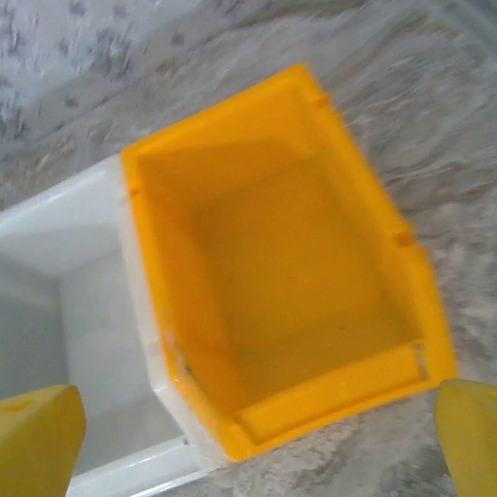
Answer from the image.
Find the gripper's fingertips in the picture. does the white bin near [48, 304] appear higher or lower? higher
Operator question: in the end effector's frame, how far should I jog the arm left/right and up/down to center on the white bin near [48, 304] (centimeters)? left 15.5, down 9.4
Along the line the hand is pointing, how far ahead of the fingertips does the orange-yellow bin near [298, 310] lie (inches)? 5.6
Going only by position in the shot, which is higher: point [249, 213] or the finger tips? point [249, 213]
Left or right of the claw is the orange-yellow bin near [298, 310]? right
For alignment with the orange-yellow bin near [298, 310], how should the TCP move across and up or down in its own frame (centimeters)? right 2.7, down 7.1
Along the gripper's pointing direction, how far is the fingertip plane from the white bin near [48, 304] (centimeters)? 18.5
